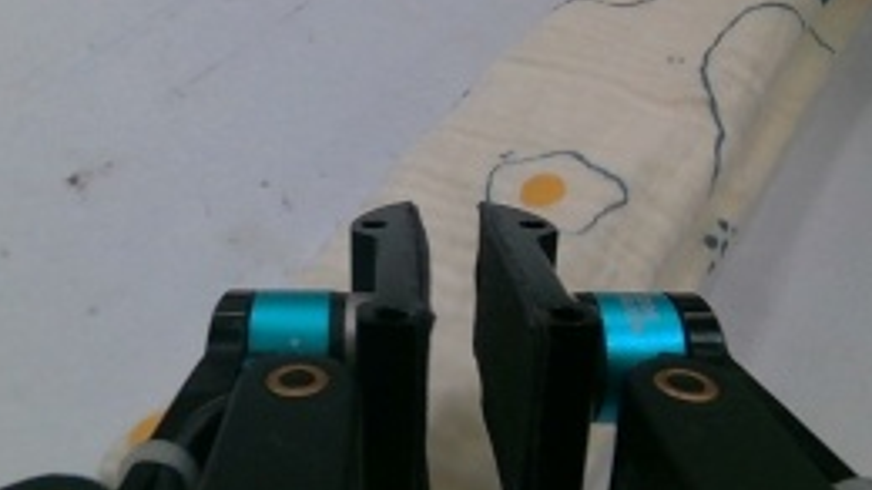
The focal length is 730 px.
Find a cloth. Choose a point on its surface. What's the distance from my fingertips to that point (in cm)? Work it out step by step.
Where the fingertips would meet: pixel (442, 272), depth: about 11.2 cm
Cloth: pixel (618, 129), depth: about 19.1 cm
Ahead = object depth - fingertip depth = 19.1 - 11.2 = 7.9 cm
Right of the fingertips: about 5.4 cm
Down from the fingertips: about -3.3 cm
Distance = sqrt(ahead^2 + right^2 + down^2) = sqrt(7.9^2 + 5.4^2 + (-3.3)^2) = 10.1 cm
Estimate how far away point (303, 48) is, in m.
0.24
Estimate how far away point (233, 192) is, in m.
0.20
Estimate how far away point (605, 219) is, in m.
0.17
